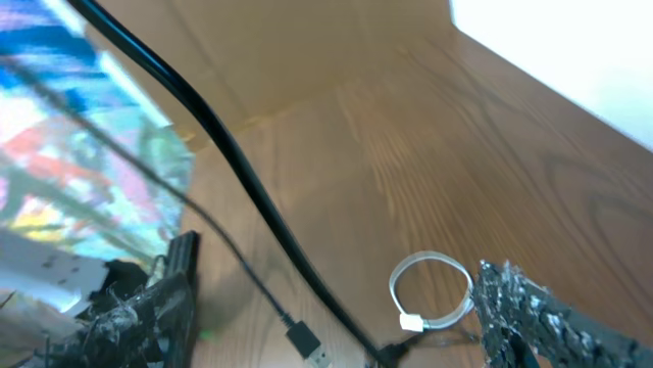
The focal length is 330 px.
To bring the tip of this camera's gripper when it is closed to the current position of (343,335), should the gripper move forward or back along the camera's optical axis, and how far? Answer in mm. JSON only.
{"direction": "forward", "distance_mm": 348}

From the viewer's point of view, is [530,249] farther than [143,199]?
No

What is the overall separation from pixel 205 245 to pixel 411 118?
1.640 ft

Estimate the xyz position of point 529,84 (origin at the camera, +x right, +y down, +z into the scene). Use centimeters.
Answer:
(38.4, -18.3, 61.4)

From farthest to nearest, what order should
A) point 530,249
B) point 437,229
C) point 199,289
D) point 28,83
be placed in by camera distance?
point 28,83 → point 199,289 → point 437,229 → point 530,249

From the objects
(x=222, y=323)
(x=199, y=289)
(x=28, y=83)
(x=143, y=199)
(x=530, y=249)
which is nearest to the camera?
(x=530, y=249)

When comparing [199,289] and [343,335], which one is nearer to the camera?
[343,335]

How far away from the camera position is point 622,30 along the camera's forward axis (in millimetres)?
407

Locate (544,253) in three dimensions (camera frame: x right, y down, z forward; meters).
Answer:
(0.275, 0.088, 0.409)

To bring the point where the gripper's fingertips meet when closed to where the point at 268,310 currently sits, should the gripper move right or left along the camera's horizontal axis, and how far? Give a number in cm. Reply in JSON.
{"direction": "left", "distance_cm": 8.5}

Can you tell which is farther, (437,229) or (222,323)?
(222,323)

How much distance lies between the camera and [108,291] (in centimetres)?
45.2

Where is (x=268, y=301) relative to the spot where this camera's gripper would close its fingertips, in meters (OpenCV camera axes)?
(-0.087, 0.154, 0.433)

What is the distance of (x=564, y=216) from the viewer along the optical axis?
16.86 inches

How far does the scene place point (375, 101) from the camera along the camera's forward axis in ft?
2.543

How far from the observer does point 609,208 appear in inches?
16.24

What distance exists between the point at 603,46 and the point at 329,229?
1.551 ft

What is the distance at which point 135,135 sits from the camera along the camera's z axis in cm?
93.9

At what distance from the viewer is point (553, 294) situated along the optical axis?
1.231 feet

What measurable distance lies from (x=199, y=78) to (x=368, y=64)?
0.450 metres

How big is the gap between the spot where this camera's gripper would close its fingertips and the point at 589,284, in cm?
41.2

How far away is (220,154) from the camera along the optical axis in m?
0.910

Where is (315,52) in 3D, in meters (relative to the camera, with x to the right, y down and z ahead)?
(-0.020, -0.336, 0.858)

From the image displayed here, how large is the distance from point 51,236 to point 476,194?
1.333 metres

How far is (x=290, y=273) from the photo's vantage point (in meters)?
0.547

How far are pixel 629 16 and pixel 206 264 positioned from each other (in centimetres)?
73.3

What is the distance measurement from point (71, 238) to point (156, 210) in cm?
32.5
